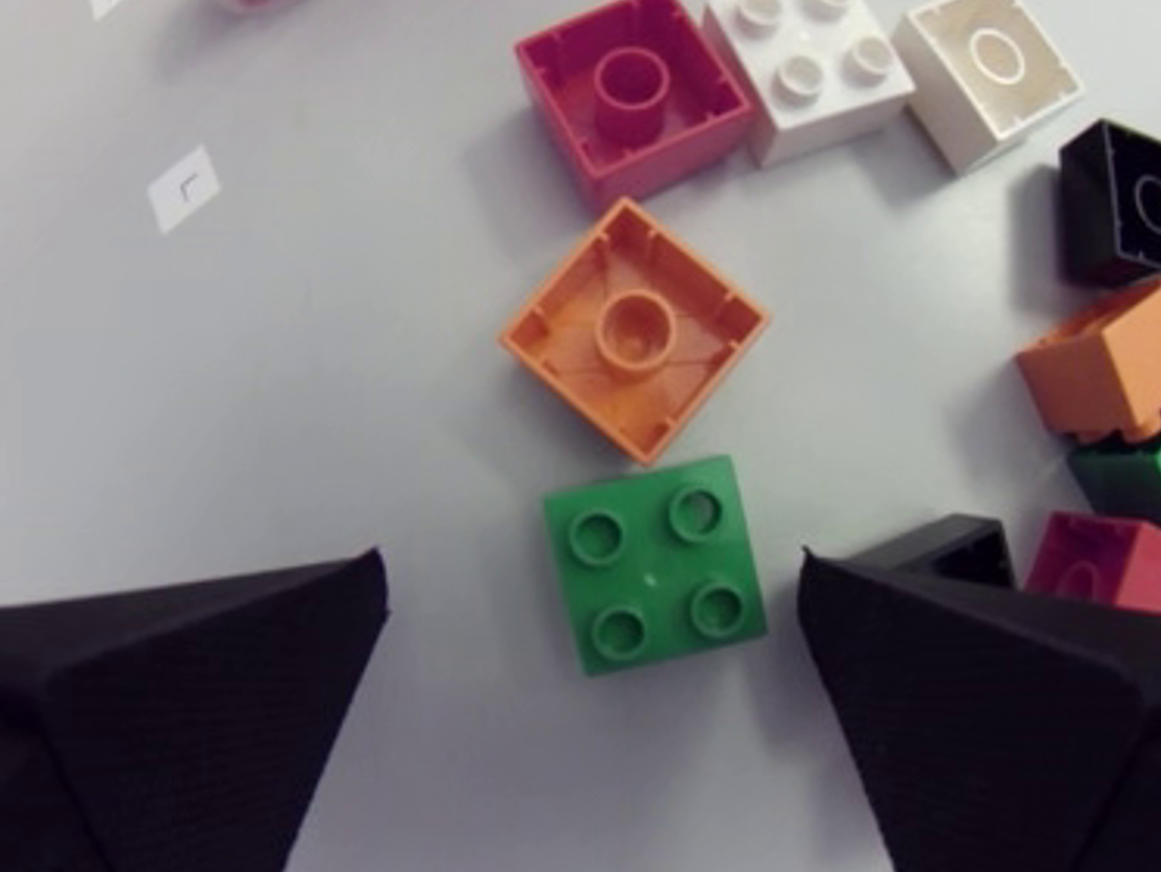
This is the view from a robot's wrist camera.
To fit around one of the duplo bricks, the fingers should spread 3.1 cm.
